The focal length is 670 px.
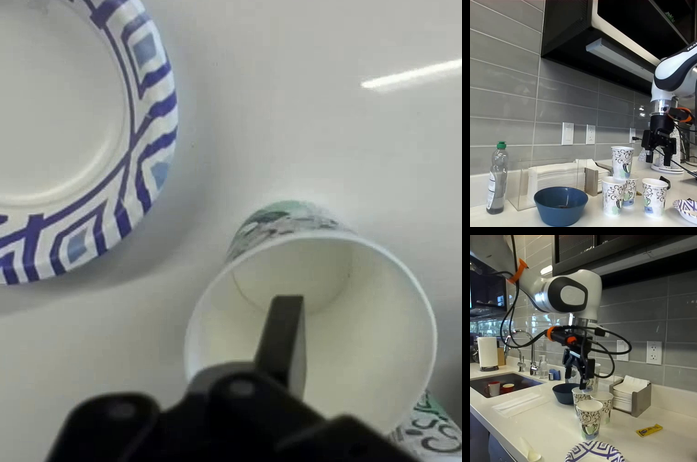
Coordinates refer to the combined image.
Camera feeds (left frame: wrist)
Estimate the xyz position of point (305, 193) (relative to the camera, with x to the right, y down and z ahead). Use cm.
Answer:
(3.7, -1.9, 33.3)

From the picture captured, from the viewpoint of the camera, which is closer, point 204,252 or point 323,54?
point 323,54

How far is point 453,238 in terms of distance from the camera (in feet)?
1.103

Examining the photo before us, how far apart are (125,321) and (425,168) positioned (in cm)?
16.8

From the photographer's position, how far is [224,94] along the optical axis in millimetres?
322

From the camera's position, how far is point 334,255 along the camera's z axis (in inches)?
13.28

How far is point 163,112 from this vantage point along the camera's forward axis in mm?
289

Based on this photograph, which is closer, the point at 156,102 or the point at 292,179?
the point at 156,102

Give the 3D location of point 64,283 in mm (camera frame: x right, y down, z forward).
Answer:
(-78, 25, 344)

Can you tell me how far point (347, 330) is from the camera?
331mm

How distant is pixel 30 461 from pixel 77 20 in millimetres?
222

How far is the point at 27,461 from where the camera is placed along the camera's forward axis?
37.3cm

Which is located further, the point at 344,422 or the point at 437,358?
the point at 437,358

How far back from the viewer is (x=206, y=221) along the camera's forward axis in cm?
33.7

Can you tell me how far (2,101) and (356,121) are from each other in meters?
0.159

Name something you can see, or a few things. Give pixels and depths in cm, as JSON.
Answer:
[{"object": "patterned paper bowl", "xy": [137, 56], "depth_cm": 28.7}]

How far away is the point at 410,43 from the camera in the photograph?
313mm

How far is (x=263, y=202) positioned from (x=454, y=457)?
15.0 cm
